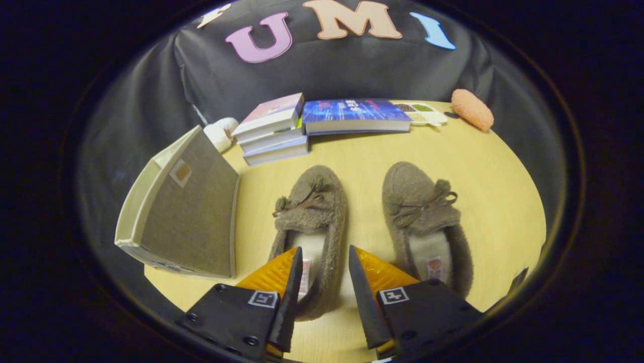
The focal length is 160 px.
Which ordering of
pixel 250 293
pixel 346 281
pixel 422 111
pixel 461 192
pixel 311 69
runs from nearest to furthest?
pixel 250 293, pixel 346 281, pixel 461 192, pixel 422 111, pixel 311 69

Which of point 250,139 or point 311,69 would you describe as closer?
point 250,139

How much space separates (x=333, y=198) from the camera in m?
0.22

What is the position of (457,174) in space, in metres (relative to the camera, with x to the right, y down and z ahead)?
(0.262, -0.033, 0.257)

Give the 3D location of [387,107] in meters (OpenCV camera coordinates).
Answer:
(0.176, -0.269, 0.405)

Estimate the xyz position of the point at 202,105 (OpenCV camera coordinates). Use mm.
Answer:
(-696, -526, 598)

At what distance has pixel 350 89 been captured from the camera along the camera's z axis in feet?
2.01

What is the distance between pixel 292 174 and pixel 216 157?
0.17 m

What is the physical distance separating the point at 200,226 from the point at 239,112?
772 mm

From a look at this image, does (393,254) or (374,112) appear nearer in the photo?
(393,254)

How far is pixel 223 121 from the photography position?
46.7cm

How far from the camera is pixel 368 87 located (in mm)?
590

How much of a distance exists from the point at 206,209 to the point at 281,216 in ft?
0.43

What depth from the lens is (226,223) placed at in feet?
0.82

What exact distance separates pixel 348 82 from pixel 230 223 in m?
0.74

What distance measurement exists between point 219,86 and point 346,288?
3.253ft

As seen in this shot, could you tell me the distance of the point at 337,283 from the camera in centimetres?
17.8

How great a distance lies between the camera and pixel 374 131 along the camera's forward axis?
38.2 cm

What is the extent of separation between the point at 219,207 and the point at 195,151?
0.396 feet

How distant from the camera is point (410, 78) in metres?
0.50

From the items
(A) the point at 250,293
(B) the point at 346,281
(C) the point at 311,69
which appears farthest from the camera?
(C) the point at 311,69

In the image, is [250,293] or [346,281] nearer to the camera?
[250,293]

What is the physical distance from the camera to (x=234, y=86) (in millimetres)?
558
